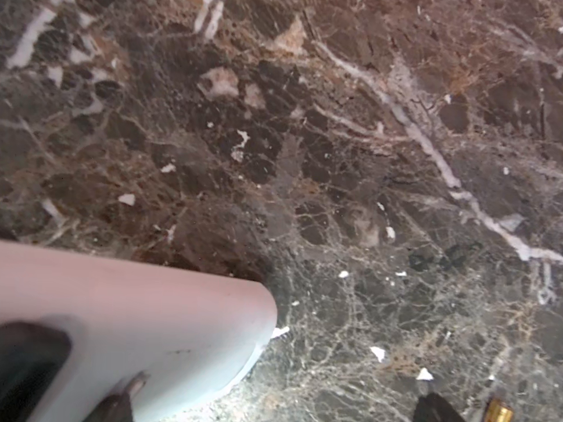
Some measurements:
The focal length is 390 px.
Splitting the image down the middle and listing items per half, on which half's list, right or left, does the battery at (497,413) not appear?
Left.
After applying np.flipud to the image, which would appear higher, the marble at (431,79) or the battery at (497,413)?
The battery.
